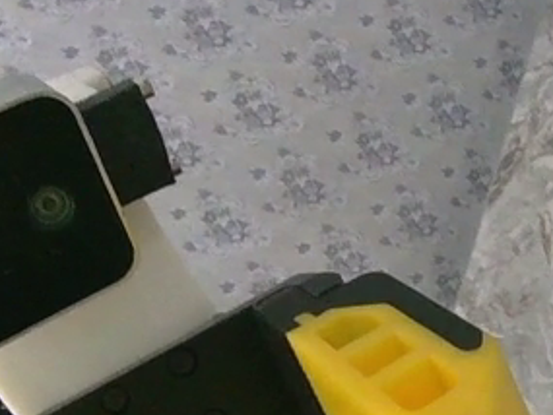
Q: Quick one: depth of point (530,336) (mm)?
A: 592 millimetres.
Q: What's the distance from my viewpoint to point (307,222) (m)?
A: 0.771 metres.
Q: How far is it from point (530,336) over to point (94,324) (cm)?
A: 50.3 centimetres.
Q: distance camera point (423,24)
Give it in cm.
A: 78.6 centimetres.
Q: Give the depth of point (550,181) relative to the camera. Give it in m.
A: 0.632 metres.
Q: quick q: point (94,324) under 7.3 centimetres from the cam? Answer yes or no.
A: No.
